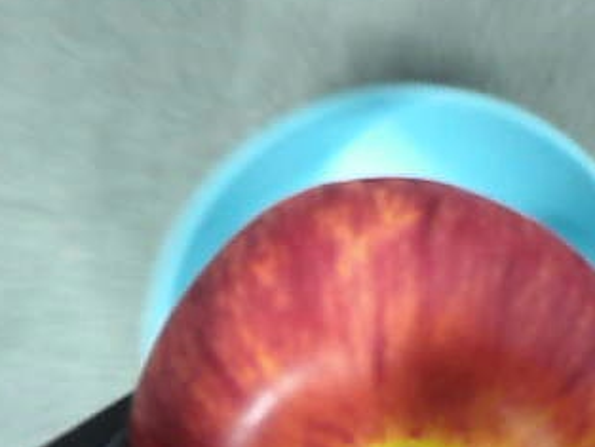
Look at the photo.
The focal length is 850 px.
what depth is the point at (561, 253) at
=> The camera is 10.0cm from the point at (561, 253).
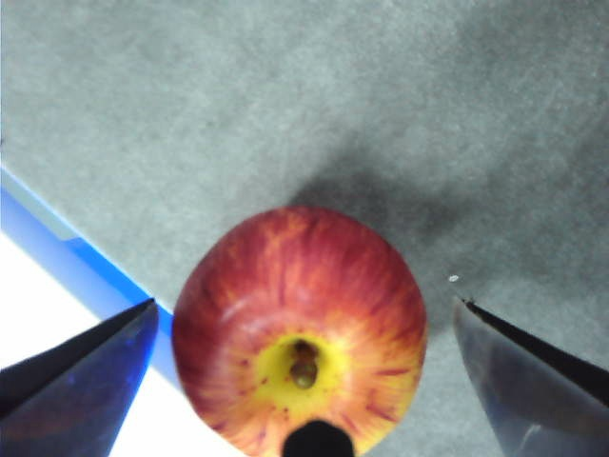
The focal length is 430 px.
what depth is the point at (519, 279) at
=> The camera is 15.7cm from the point at (519, 279).
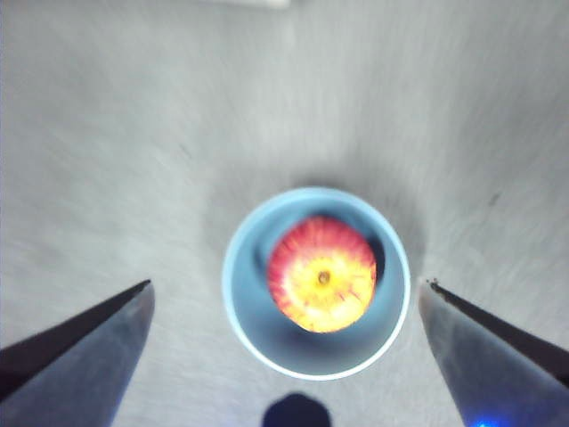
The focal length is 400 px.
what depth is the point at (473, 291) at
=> The camera is 31.8cm from the point at (473, 291).
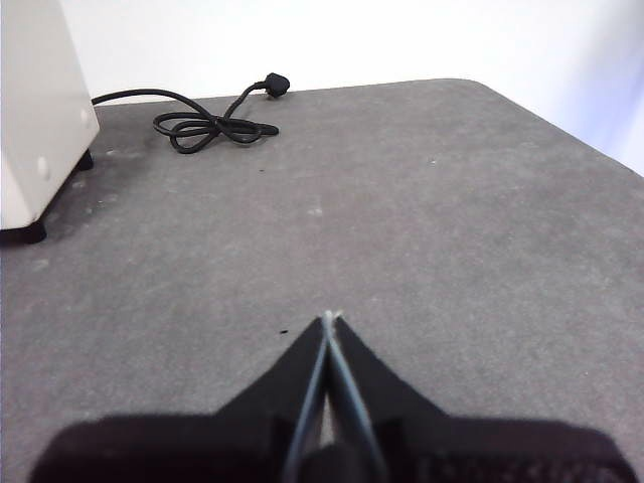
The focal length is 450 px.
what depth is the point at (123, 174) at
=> The camera is 48.3cm from the point at (123, 174).
